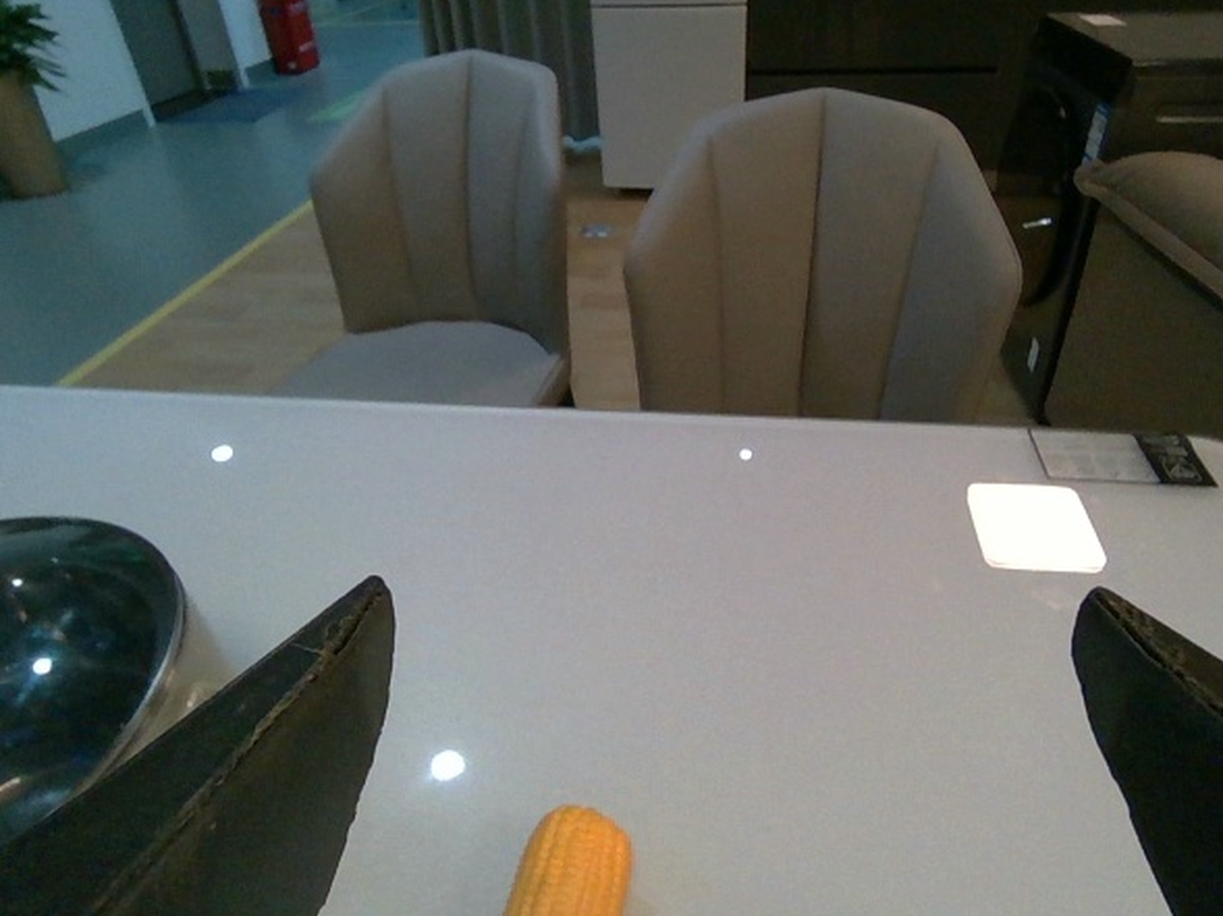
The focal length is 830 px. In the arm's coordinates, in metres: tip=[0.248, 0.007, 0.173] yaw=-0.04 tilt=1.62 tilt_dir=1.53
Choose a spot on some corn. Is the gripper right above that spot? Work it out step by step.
Corn: pixel (572, 865)
Where the gripper would land: below the image
Offset right in the image ≈ -0.062 m
Offset up in the image ≈ 0.167 m
Image right, in the arm's axes = (cos(yaw), sin(yaw)) = (cos(-0.04), sin(-0.04)) = (0.999, -0.040)
Image up, in the arm's axes = (-sin(yaw), cos(yaw)) = (0.040, 0.999)
Move = offset right × image right + offset up × image up = -0.062 × (0.999, -0.040) + 0.167 × (0.040, 0.999) = (-0.055, 0.169) m
Target = tip + move = (0.248, 0.007) + (-0.055, 0.169) = (0.193, 0.176) m
Length of the move = √((-0.055)² + 0.169²) = 0.178 m
Lined up (within 0.02 m)? 0.178 ≥ 0.02, so no
